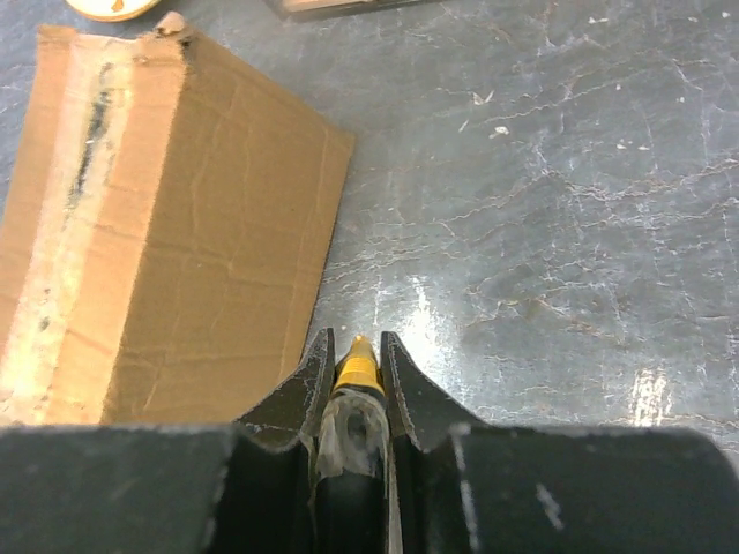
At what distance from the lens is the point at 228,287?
227 millimetres

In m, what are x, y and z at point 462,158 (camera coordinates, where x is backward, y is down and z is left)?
(-0.274, -0.073, -0.058)

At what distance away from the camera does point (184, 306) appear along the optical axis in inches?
8.15

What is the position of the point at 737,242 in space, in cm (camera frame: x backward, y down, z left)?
(-21.5, -1.7, -17.8)

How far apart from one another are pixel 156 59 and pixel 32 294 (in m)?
0.126

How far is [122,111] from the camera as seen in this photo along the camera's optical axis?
199 mm

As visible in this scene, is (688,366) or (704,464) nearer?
(704,464)

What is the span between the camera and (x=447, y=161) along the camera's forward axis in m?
0.278

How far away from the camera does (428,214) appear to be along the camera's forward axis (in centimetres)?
28.0

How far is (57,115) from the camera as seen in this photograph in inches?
8.69

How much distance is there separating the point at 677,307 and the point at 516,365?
84mm

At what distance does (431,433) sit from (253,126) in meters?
0.189

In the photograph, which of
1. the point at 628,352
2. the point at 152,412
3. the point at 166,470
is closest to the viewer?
the point at 166,470

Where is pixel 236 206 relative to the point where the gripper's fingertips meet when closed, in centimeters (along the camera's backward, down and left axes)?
(-7.0, -5.6, 6.2)

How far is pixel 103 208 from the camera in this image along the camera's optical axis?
0.649 feet

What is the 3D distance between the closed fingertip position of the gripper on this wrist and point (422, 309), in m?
0.132

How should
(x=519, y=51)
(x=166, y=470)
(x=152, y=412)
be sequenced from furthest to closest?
(x=519, y=51) > (x=152, y=412) > (x=166, y=470)

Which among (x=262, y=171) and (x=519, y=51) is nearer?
(x=262, y=171)

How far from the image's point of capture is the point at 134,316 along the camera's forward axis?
0.618 ft

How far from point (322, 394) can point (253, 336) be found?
0.166 m

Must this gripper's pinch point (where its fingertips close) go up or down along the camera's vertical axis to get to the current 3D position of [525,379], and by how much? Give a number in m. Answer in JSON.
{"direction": "down", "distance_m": 0.035}

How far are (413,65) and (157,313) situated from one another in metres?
0.219

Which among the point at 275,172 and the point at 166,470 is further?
the point at 275,172

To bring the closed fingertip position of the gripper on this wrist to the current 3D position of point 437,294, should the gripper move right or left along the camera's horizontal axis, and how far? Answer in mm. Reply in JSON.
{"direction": "right", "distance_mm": 44}

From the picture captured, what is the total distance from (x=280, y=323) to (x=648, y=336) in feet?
0.653

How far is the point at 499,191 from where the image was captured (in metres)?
0.263

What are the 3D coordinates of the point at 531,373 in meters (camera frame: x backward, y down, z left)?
(-0.248, 0.052, -0.090)
